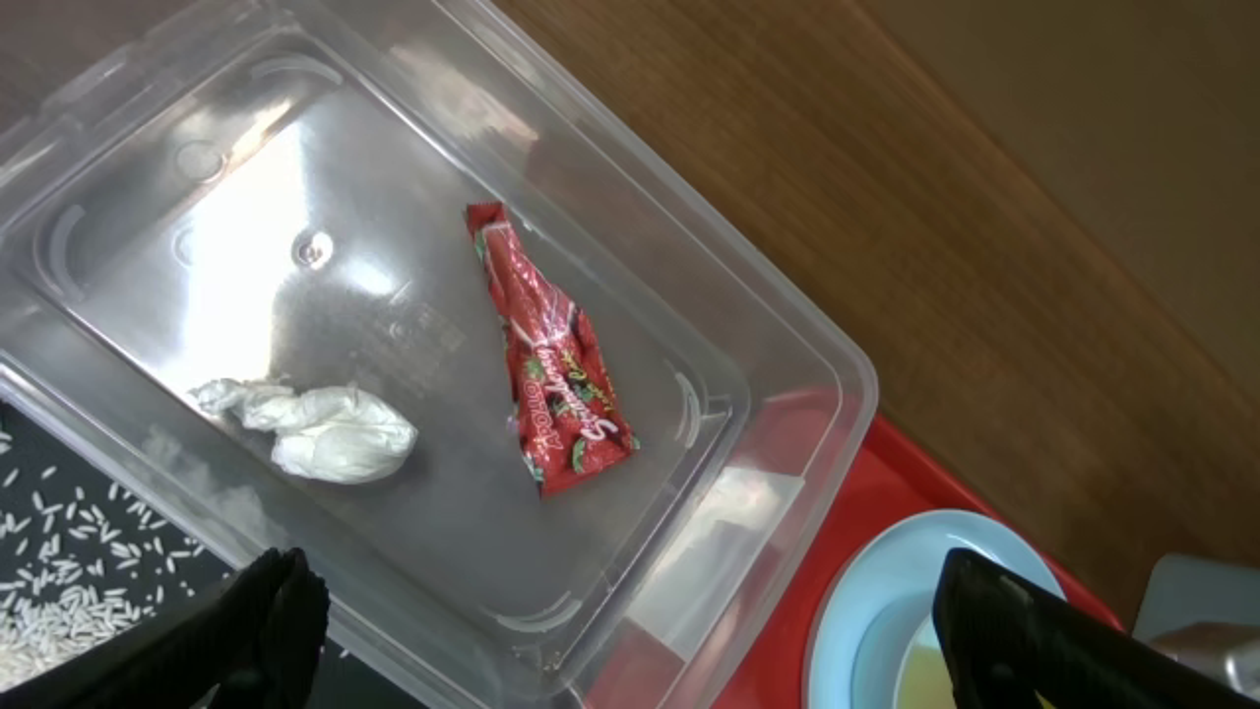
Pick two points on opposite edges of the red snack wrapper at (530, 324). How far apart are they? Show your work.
Actual span ≈ 13.5 cm
Edge pixels: (483, 205), (591, 476)
Span in the image = √((591 − 483)² + (476 − 205)²) = 292 px
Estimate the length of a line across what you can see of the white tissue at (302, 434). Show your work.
Actual span ≈ 3.2 cm
Edge pixels: (300, 475), (305, 392)
Span in the image = √((305 − 300)² + (475 − 392)²) = 83 px
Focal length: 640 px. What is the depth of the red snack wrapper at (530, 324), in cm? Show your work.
Depth = focal length × actual span ÷ span in the image = 640 × 13.5 ÷ 292 = 29.6 cm
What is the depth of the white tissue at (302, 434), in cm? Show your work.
Depth = focal length × actual span ÷ span in the image = 640 × 3.2 ÷ 83 = 24.7 cm
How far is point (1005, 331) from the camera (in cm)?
41.9
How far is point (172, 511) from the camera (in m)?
0.221
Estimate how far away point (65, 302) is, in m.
0.253
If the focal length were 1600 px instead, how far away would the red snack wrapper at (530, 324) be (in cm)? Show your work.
Depth = focal length × actual span ÷ span in the image = 1600 × 13.5 ÷ 292 = 74.0 cm
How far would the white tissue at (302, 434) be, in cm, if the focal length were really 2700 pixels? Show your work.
Depth = focal length × actual span ÷ span in the image = 2700 × 3.2 ÷ 83 = 104.1 cm
